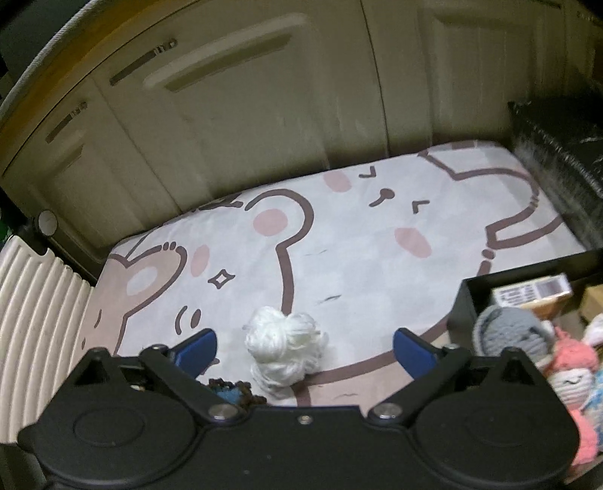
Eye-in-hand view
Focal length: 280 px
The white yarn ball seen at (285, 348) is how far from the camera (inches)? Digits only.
8.2
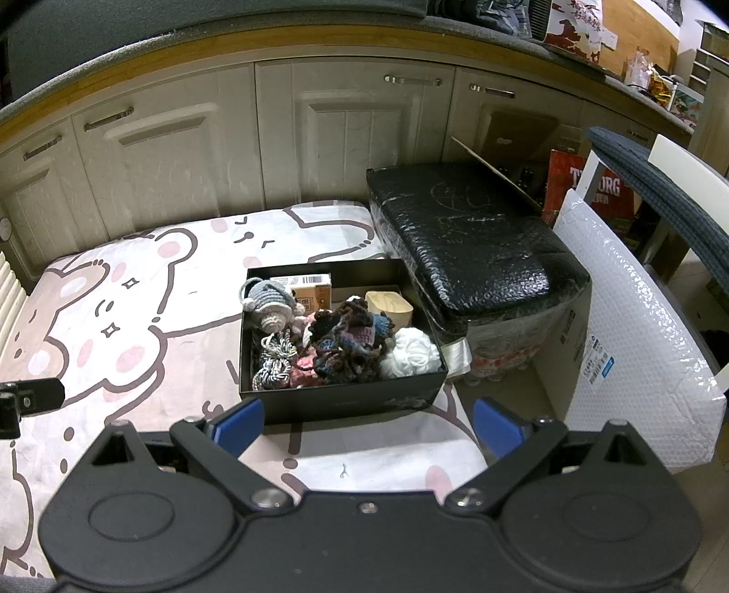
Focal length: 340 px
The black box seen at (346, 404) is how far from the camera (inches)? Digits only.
12.9
